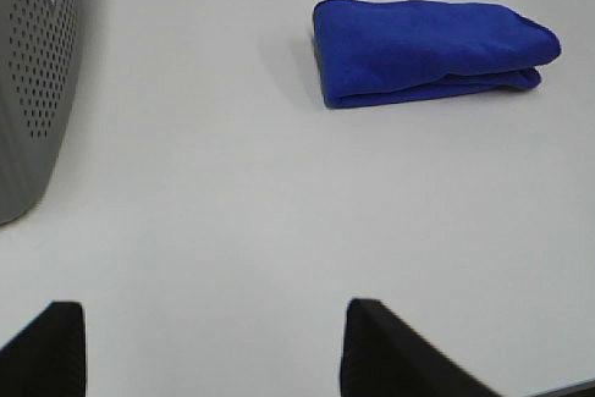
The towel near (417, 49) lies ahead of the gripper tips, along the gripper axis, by 0.39 m.
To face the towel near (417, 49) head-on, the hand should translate 0.17 m to the right and 0.00 m up.
